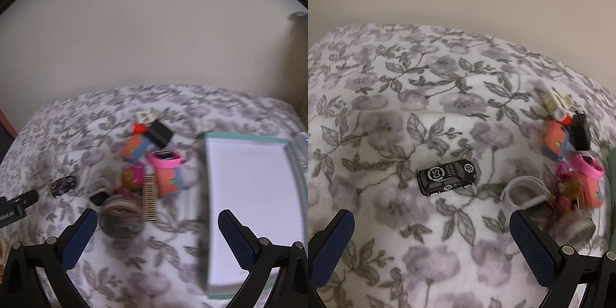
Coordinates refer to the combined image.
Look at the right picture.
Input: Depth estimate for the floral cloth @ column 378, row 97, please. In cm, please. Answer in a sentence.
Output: The floral cloth @ column 378, row 97 sits about 28.6 cm away.
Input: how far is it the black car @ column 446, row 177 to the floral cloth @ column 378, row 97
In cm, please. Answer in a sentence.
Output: I'd say 19.7 cm.
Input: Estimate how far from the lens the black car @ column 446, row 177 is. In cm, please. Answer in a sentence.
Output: The black car @ column 446, row 177 sits about 20.6 cm away.
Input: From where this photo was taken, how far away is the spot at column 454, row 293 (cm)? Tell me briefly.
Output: Close to 16.8 cm.
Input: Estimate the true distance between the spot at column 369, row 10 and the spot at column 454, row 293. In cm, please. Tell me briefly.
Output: About 75.4 cm.
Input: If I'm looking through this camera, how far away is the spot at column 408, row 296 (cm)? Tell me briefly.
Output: 15.8 cm or so.
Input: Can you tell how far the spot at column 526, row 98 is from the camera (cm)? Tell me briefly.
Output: Somewhere near 32.1 cm.
